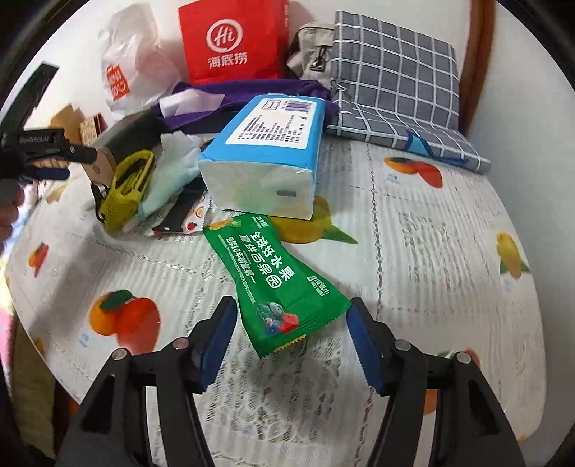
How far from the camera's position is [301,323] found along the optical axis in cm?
11.7

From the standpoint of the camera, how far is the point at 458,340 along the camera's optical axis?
4.70 inches

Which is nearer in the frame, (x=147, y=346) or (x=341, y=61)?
(x=147, y=346)

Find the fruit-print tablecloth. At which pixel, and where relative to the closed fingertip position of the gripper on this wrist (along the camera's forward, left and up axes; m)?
(431,252), offset (0.036, -0.120, 0.030)

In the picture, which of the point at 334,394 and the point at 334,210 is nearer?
the point at 334,394

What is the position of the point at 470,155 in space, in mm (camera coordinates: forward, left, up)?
(237, -274, 137)

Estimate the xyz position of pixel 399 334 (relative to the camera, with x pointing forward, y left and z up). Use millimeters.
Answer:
(127, -72, -60)

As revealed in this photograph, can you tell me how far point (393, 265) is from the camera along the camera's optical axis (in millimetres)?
158

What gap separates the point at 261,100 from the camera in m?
0.21

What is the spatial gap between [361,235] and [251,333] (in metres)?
0.12

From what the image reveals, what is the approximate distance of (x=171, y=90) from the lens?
388 mm

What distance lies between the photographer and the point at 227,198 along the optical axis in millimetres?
177

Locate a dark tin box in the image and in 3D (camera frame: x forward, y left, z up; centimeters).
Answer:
(126, 133), at (21.1, 22.8, 15.2)

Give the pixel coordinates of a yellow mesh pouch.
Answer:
[126,190]

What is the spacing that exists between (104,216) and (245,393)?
217 mm

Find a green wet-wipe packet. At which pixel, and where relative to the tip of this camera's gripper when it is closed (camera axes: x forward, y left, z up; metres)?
(275, 284), offset (0.006, 0.012, 0.012)

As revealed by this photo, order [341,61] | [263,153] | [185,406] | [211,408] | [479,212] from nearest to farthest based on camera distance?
[185,406]
[211,408]
[263,153]
[479,212]
[341,61]

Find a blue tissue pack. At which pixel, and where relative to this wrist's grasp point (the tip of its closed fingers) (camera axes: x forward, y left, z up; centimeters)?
(266,151), offset (1.9, 2.0, 10.3)

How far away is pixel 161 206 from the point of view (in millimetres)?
177

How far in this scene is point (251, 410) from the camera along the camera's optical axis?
0.335 ft

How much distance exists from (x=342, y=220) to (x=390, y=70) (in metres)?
0.34

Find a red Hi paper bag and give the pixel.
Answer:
[234, 43]

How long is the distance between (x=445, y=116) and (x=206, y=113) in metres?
0.43
